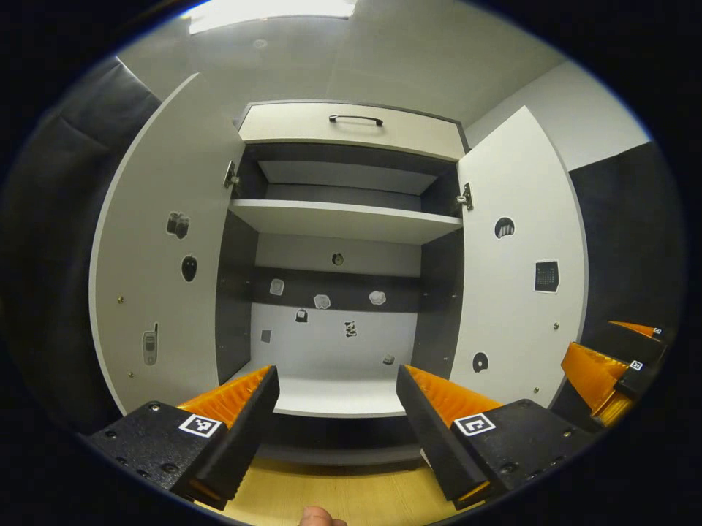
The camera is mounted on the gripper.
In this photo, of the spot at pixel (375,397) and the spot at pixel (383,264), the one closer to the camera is the spot at pixel (375,397).
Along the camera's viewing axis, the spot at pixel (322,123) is 41 centimeters out.
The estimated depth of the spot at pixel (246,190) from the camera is 48 centimeters.
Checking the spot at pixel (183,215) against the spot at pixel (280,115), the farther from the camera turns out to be the spot at pixel (280,115).
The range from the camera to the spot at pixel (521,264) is 26 centimeters.
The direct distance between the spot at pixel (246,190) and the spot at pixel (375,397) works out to 60 centimeters.
